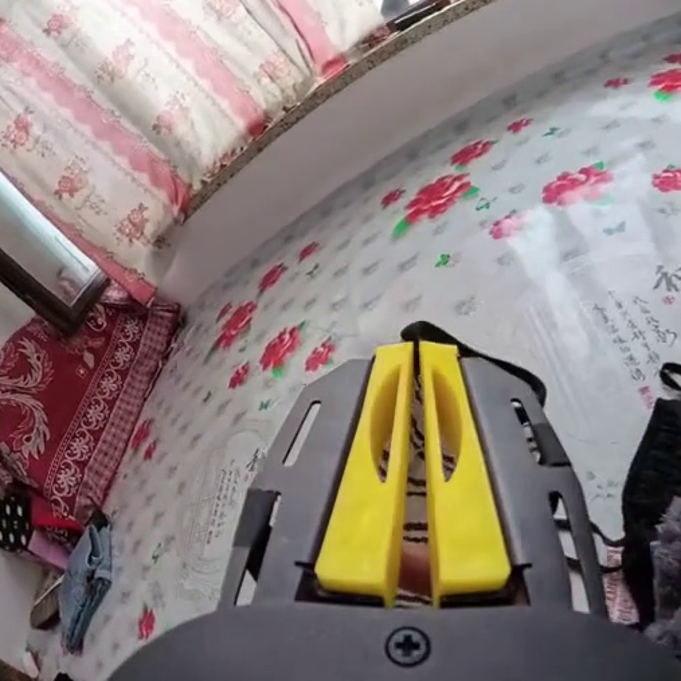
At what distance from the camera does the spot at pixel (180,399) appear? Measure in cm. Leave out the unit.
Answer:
151.4
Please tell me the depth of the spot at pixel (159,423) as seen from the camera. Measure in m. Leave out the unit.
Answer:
1.530
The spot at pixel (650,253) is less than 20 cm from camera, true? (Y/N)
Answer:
N
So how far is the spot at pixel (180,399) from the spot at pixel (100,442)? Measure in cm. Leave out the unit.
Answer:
53.2
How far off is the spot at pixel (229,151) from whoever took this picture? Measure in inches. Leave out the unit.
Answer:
62.8
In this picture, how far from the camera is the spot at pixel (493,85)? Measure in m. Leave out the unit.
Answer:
1.288
